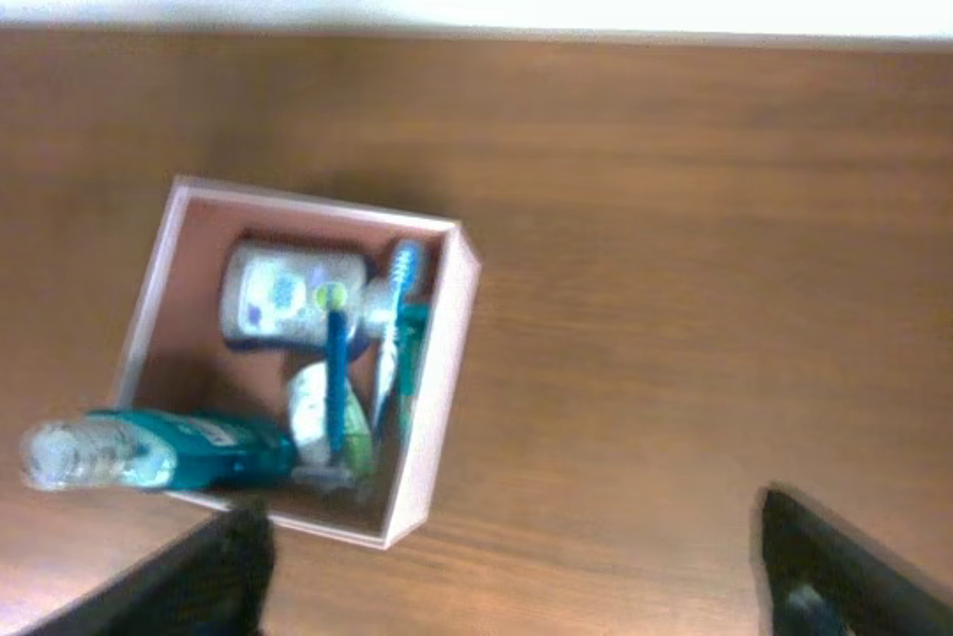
<question>What's the left-right separation from the fingertips to the bottle @ x=140, y=449? I need it in inches.</question>
<answer>left: 7.4 inches</answer>
<question>What is the depth gap between the gripper fingertips and the soap box @ x=184, y=377, along the approach direction only? I need it in inches.</question>
<answer>11.2 inches</answer>
<question>How much do the fingers need to go left or right to get in line with the soap box @ x=184, y=377? I need it in inches.</question>
<answer>left: 8.9 inches</answer>
<question>Could you estimate how far the bottle @ x=140, y=449 is from the camera? I need it in inches.</question>
<answer>11.7 inches</answer>
